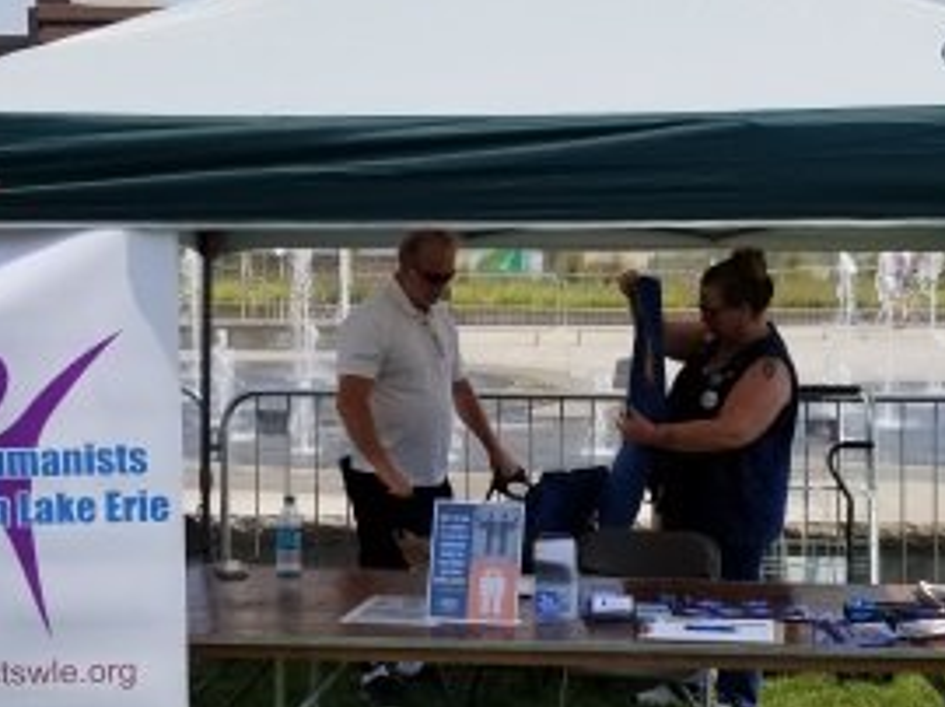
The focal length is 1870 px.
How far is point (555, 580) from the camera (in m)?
5.178
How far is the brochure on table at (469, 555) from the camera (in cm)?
509.4
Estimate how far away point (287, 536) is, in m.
5.867
